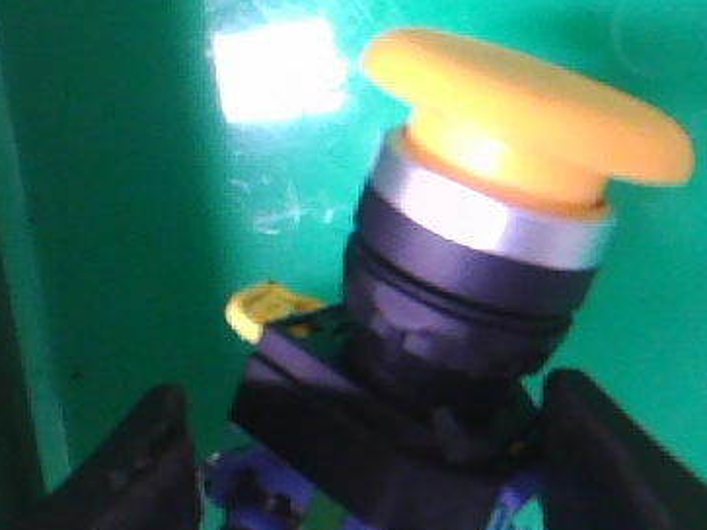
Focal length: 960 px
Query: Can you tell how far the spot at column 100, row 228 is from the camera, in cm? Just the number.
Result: 16.3
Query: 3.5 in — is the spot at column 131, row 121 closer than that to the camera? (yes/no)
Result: no
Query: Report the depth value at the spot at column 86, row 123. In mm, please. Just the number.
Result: 160
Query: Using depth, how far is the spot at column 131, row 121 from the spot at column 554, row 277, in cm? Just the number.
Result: 8.5
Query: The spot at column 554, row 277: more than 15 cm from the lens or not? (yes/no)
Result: no
